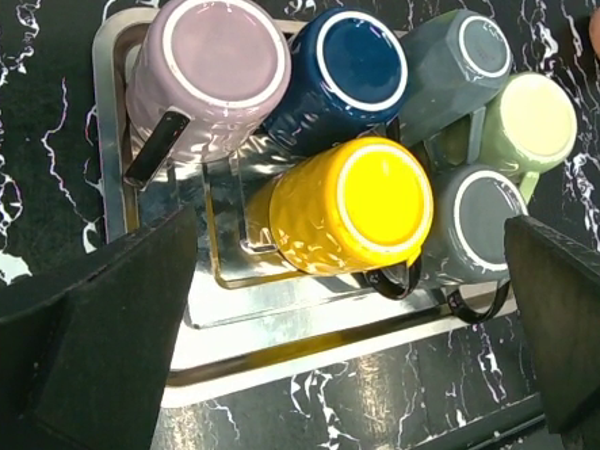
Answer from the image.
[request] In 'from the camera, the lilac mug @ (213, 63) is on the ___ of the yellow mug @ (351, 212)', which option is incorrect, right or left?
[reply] Right
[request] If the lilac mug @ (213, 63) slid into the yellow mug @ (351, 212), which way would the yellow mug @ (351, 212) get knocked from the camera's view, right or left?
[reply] Right
